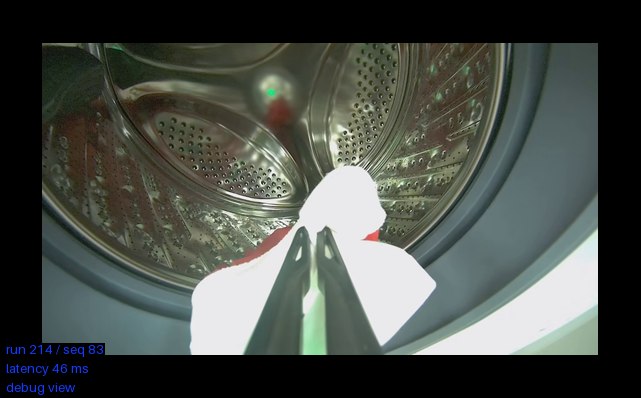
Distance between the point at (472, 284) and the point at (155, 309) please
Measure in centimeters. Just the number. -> 23.8
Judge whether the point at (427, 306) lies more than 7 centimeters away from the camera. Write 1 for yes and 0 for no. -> 1
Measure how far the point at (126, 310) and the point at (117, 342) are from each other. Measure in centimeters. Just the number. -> 2.5
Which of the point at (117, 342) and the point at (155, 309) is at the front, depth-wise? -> point at (117, 342)
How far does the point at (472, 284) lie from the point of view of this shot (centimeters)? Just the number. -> 14.7
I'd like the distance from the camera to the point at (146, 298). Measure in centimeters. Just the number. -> 16.1
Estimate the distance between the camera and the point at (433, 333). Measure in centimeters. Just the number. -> 15.5
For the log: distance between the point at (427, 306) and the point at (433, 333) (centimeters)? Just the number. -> 1.9
